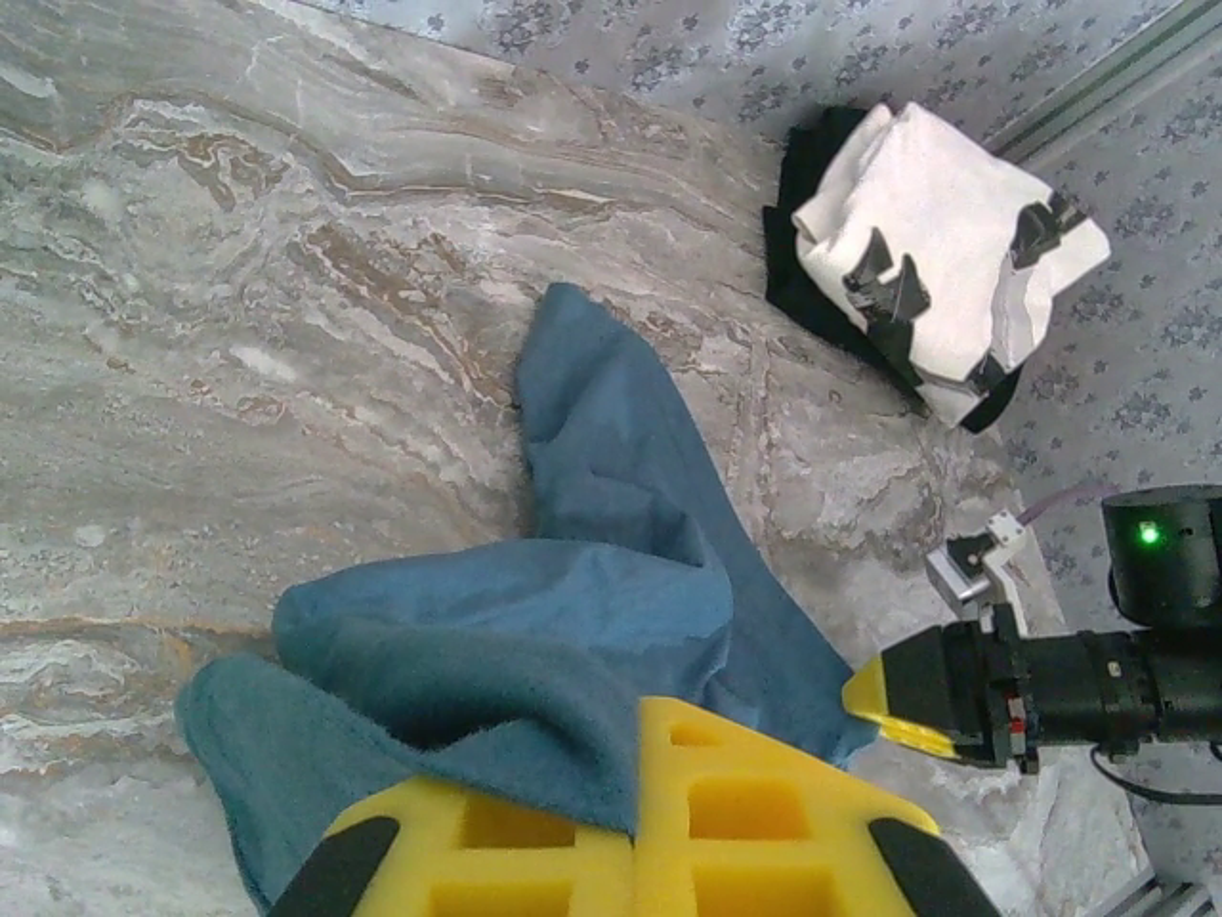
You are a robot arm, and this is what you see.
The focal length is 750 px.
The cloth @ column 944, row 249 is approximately 235 mm in width.
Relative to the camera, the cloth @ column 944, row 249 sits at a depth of 594 mm.
